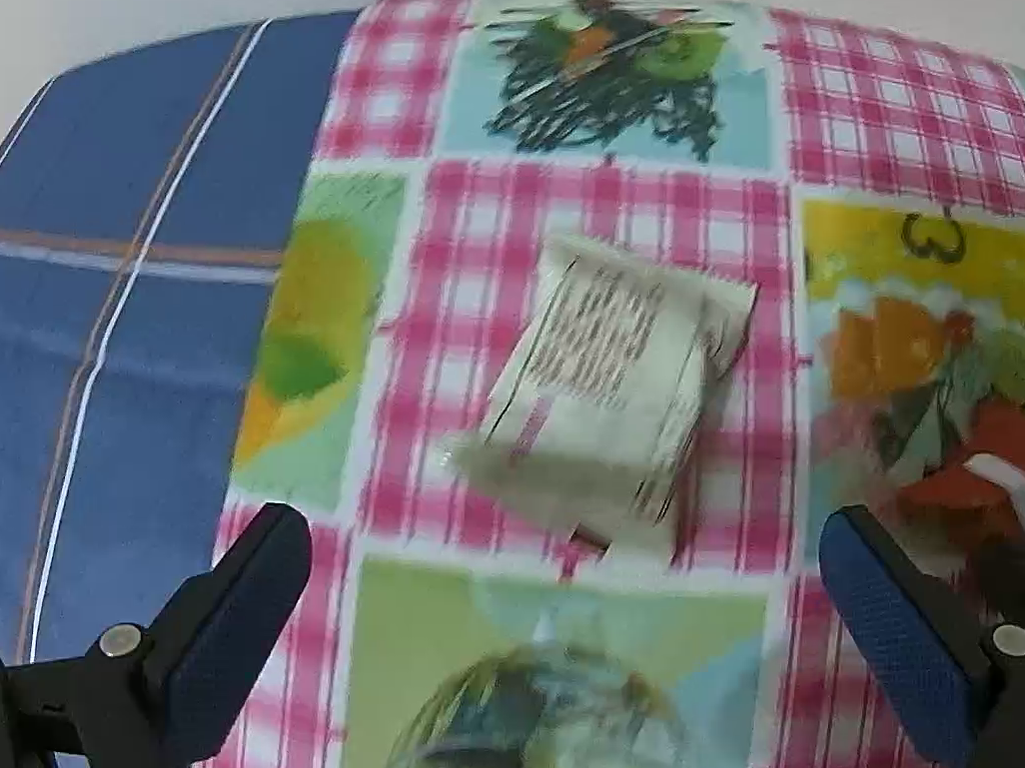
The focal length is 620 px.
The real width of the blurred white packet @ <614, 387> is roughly 2 inches.
